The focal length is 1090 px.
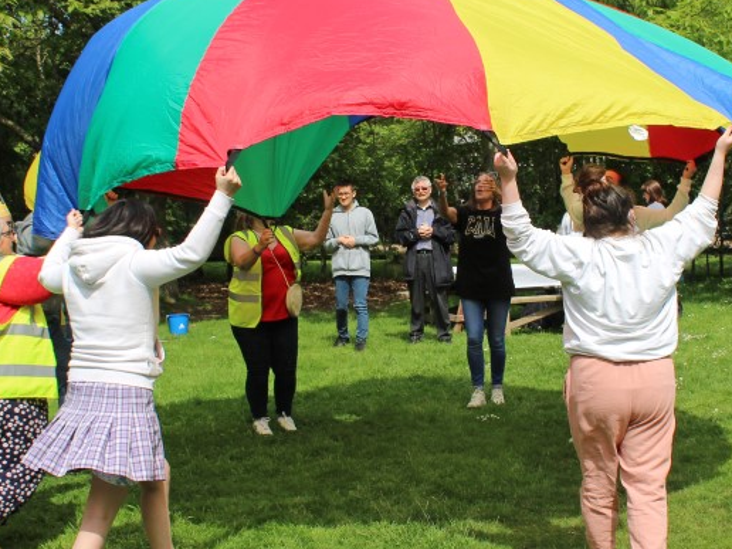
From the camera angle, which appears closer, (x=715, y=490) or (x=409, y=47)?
(x=409, y=47)

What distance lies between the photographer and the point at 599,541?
4941 mm

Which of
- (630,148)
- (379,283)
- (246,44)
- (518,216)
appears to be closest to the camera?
(518,216)

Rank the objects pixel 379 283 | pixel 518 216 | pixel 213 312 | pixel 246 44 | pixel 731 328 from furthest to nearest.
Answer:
pixel 379 283, pixel 213 312, pixel 731 328, pixel 246 44, pixel 518 216

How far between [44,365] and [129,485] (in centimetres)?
118

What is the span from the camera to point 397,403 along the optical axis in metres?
9.31

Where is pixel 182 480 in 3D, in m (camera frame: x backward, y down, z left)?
(-7.16, 1.33, 1.19)

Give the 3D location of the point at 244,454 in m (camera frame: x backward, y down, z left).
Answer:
(-7.77, 1.27, 0.85)

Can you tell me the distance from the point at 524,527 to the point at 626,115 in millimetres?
2315

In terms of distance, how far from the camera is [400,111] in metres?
5.10

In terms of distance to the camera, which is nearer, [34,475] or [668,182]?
[34,475]

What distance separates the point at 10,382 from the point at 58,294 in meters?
0.57

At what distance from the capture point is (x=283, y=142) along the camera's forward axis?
7983 mm

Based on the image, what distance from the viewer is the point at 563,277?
4788 mm

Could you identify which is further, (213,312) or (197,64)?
(213,312)

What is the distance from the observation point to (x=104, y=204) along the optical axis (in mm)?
7794

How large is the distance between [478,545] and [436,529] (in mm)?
331

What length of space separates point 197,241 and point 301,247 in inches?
138

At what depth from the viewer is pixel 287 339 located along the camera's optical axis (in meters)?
8.24

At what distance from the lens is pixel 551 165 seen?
19.0 m

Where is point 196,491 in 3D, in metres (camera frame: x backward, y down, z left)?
(-6.91, 1.36, 1.06)

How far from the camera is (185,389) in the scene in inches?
403

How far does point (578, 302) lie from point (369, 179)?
17.9 m
